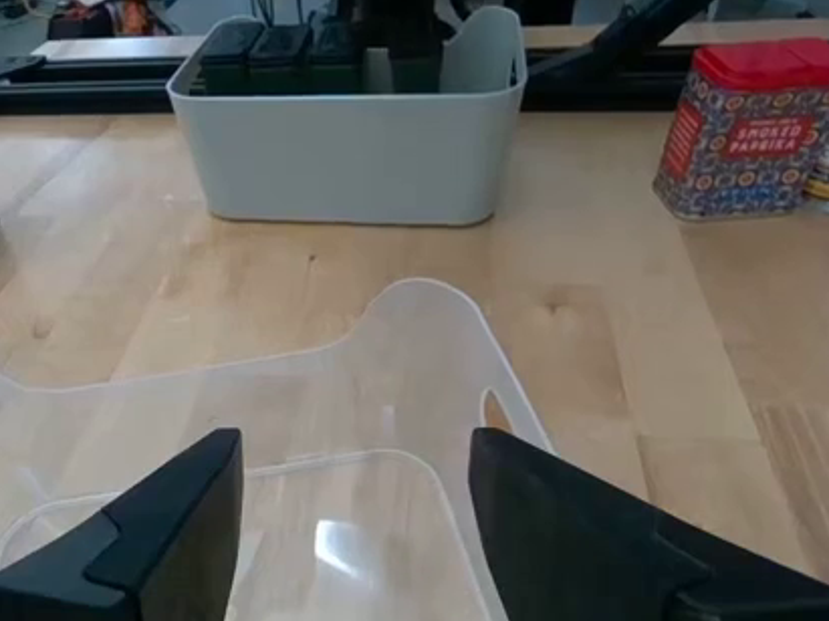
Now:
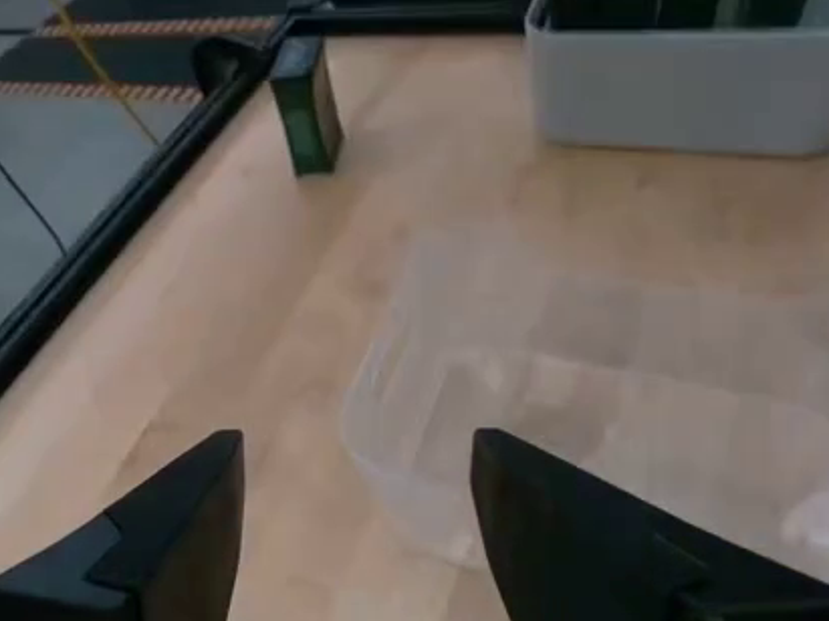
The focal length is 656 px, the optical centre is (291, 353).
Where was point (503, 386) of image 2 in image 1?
hidden
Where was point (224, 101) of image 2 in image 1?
out of view
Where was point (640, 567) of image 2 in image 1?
on the gripper
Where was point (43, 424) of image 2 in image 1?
out of view
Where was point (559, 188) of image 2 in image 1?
[228, 268]
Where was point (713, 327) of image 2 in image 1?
[379, 417]
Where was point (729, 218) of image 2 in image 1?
[397, 291]
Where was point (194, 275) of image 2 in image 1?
out of view
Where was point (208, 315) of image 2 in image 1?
out of view
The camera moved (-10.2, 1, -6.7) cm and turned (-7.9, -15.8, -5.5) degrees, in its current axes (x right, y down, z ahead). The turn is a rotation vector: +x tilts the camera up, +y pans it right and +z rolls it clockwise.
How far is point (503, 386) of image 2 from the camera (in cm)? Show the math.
In image 1: hidden, so can't triangulate
Estimated depth ≈ 33.8 cm
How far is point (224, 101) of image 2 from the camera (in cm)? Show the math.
In image 1: out of view, so can't triangulate
Estimated depth ≈ 57.5 cm
